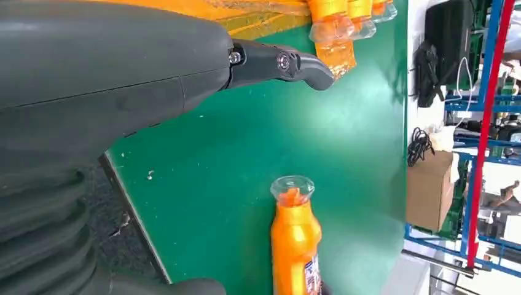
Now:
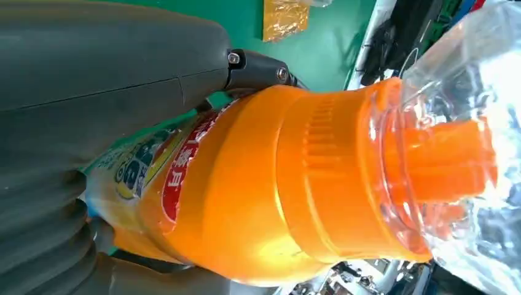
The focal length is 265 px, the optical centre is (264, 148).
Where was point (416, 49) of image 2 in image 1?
[464, 58]
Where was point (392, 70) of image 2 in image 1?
[445, 86]
